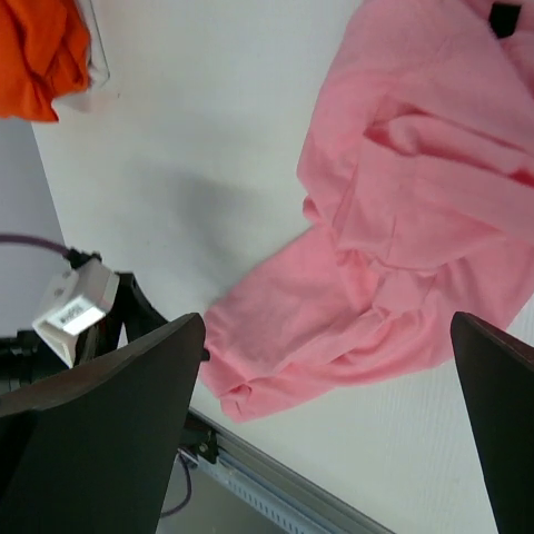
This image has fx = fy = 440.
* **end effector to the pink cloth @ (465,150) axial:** 13.6 centimetres
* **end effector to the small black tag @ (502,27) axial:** 18.4 centimetres
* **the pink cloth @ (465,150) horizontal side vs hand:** right
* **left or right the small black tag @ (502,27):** right
